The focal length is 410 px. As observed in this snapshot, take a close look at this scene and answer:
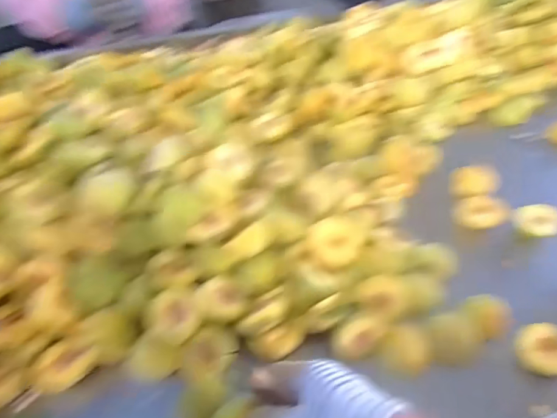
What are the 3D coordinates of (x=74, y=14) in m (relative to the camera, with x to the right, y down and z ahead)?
(-0.561, -0.537, 1.158)

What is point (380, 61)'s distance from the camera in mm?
785

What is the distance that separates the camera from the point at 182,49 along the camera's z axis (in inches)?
41.40

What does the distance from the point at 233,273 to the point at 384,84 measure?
49.5 cm

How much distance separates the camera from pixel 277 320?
0.478 metres

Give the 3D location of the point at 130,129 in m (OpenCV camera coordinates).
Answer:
(-0.219, -0.118, 0.621)

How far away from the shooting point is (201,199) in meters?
0.523

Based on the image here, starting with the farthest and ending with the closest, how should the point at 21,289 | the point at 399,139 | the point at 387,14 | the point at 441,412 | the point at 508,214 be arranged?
the point at 387,14 > the point at 399,139 > the point at 508,214 > the point at 21,289 > the point at 441,412

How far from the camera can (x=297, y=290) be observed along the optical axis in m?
0.490

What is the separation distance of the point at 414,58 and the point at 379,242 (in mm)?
442

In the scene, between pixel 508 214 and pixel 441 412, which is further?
pixel 508 214

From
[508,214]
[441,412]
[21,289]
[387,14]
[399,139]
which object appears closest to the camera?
[441,412]

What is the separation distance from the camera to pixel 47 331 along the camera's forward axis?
0.508 metres

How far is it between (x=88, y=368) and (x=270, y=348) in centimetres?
21.6

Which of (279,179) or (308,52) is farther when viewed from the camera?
(308,52)

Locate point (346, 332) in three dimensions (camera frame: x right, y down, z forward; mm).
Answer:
(79, 144, 472)

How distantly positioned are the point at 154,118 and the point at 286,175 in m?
0.229

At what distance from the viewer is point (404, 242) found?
567 millimetres

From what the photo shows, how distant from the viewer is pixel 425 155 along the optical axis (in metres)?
0.719

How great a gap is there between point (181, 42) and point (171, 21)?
363mm

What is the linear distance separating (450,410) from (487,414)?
0.049 meters

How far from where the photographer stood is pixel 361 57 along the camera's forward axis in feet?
2.563

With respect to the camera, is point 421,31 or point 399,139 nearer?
point 399,139
